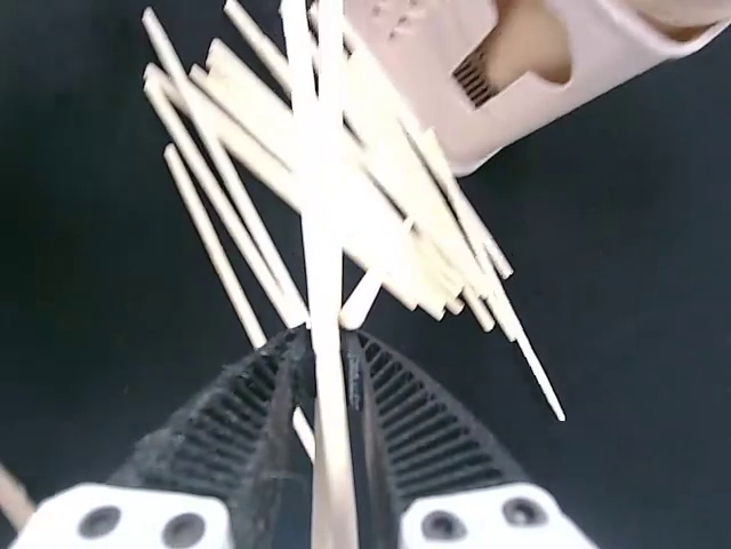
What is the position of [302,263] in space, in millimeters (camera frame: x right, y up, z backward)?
(-32, 2, -286)

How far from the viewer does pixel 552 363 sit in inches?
12.63

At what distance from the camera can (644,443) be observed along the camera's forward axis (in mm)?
333

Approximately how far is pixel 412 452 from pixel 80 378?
22.2 centimetres

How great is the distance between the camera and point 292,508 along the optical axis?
0.278 m

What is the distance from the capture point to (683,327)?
13.54 inches

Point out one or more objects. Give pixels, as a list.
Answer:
- stick (322,229)

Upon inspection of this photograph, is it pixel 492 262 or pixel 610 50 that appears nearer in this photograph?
pixel 610 50

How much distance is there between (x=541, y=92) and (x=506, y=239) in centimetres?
12.0

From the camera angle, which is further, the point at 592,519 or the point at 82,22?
the point at 592,519

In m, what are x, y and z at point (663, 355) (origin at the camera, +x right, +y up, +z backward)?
(0.198, -0.057, -0.339)

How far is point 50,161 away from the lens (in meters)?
0.259

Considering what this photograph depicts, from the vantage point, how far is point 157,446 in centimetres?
9.0

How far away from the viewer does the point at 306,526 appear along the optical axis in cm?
27.8

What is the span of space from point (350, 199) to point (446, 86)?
78 millimetres

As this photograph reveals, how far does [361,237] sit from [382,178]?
1.41 inches

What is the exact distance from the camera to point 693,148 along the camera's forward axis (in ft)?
1.160
